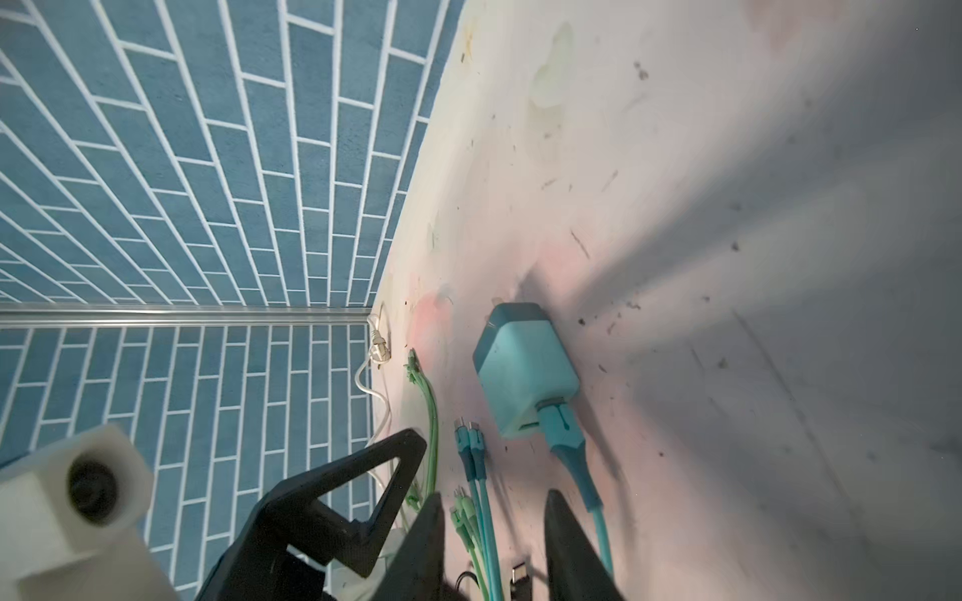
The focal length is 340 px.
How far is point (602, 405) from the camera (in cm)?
13.1
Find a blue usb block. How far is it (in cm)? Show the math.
Location: (522, 364)
Edges: (500, 304), (538, 404)
Size in pixels = √((538 - 500)² + (404 - 304)²) = 107 px
Actual size ≈ 4.5 cm
Depth = focal length · actual size / size in pixels = 340 · 4.5 / 107 = 14.3 cm
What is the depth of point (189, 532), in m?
0.606
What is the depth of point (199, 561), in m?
0.599
